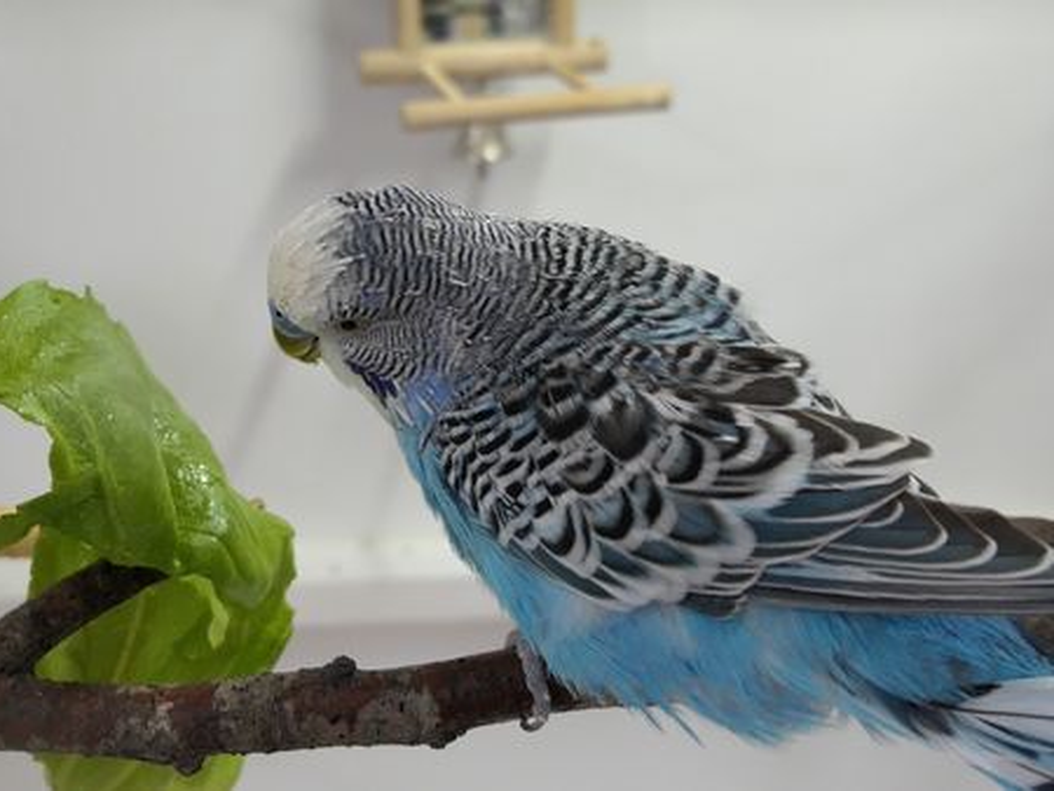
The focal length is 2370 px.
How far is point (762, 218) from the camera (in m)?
0.988
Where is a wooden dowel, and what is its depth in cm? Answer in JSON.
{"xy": [532, 106], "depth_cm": 84.4}
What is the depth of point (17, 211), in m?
0.975
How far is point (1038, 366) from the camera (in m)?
1.020
